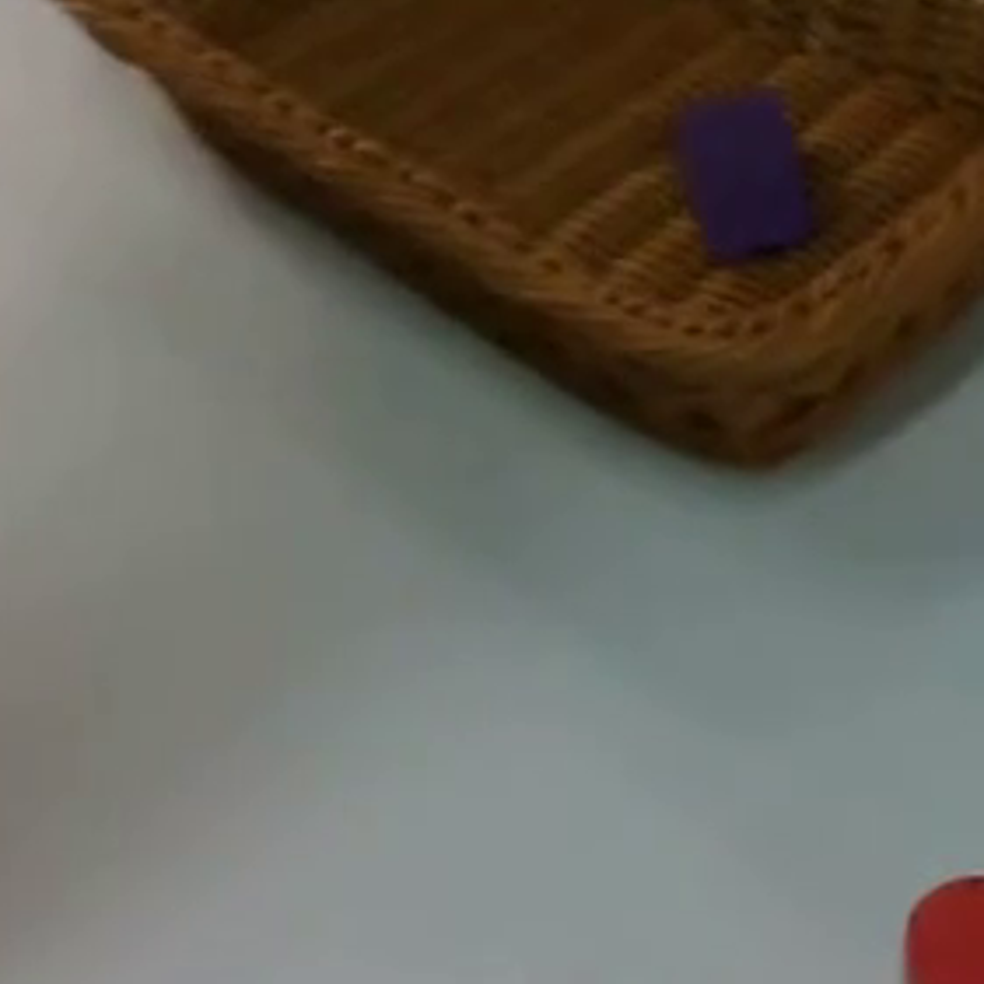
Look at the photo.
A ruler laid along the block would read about 47mm.
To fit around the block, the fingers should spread 32mm.
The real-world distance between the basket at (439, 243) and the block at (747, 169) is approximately 102mm.
